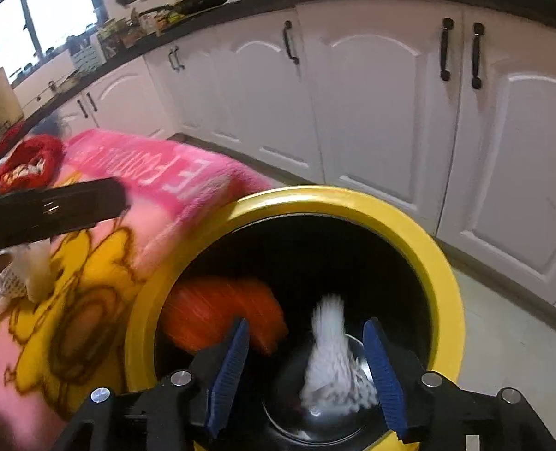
1. Does the surface at (497,151) sit beyond the 70 centimeters mark from the camera?
no
2. So is the surface at (190,262) further from the camera than 40 centimeters, would you say?
no
3. Is the surface at (311,15) or the surface at (236,192) the nearer one?
The nearer one is the surface at (236,192).
